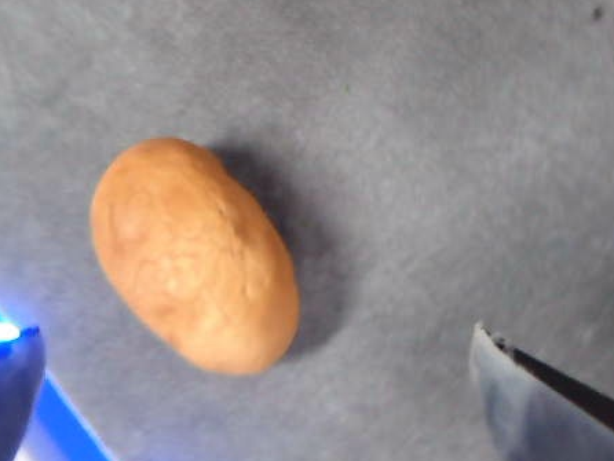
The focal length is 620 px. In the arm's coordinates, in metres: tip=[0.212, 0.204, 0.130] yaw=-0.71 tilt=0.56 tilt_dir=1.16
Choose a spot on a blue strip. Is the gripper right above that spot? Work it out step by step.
Blue strip: pixel (53, 441)
Going straight down, the gripper lands at: (328, 352)
Offset right in the image ≈ -0.023 m
Offset up in the image ≈ -0.005 m
Image right, in the arm's axes = (cos(yaw), sin(yaw)) = (cos(-0.71), sin(-0.71)) = (0.758, -0.652)
Image up, in the arm's axes = (-sin(yaw), cos(yaw)) = (0.652, 0.758)
Move = offset right · image right + offset up · image up = -0.023 · (0.758, -0.652) + (-0.005) · (0.652, 0.758) = (-0.021, 0.011) m
Target = tip + move = (0.212, 0.204) + (-0.021, 0.011) = (0.191, 0.215) m
Length of the move = √((-0.021)² + 0.011²) = 0.024 m
Lined up (within 0.02 m)? 0.024 ≥ 0.02, so no
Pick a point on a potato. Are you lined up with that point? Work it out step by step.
Potato: pixel (190, 251)
Going straight down, the gripper lands at: (328, 352)
Offset right in the image ≈ -0.041 m
Offset up in the image ≈ 0.034 m
Image right, in the arm's axes = (cos(yaw), sin(yaw)) = (cos(-0.71), sin(-0.71)) = (0.758, -0.652)
Image up, in the arm's axes = (-sin(yaw), cos(yaw)) = (0.652, 0.758)
Move = offset right · image right + offset up · image up = -0.041 · (0.758, -0.652) + 0.034 · (0.652, 0.758) = (-0.009, 0.053) m
Target = tip + move = (0.212, 0.204) + (-0.009, 0.053) = (0.203, 0.257) m
Length of the move = √((-0.009)² + 0.053²) = 0.054 m
Lined up (within 0.02 m)? 0.054 ≥ 0.02, so no
